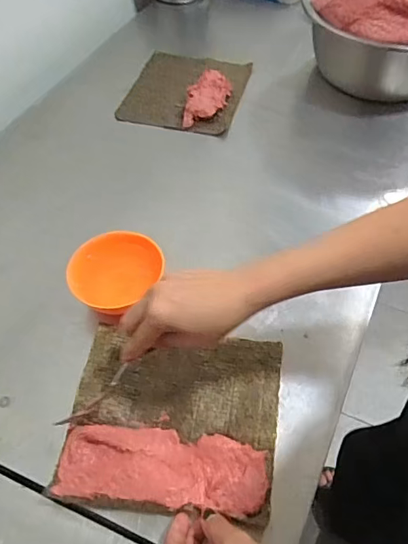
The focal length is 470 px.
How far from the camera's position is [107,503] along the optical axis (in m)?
0.42

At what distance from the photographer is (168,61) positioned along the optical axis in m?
0.84

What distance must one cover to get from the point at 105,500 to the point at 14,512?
3.29 inches

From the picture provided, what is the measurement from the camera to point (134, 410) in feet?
1.56

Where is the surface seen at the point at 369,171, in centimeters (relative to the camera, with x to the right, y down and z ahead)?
(24.1, -14.6, 66.3)

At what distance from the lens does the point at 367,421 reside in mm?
1215

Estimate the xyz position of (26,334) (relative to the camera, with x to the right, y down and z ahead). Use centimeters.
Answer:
(-19.8, 7.0, 54.7)

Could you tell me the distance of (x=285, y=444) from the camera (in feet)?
1.47

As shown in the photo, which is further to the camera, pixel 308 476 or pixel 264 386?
pixel 264 386

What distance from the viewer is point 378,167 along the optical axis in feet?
2.19

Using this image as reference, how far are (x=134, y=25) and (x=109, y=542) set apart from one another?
0.95 metres

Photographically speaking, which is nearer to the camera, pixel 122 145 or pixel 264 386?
pixel 264 386

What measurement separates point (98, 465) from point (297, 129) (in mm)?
545

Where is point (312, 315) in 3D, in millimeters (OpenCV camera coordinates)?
(125, 50, 528)

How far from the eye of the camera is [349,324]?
1.709ft

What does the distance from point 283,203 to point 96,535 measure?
0.45 m

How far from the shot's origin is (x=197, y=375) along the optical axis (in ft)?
1.62

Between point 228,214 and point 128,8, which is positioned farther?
point 128,8

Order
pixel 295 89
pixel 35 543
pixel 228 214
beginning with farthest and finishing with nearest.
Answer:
pixel 295 89, pixel 228 214, pixel 35 543

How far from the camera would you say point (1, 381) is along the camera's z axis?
19.99 inches

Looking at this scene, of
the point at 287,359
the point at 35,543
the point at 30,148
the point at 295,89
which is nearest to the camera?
the point at 35,543

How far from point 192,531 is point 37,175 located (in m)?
0.51

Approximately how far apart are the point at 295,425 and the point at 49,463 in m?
0.24
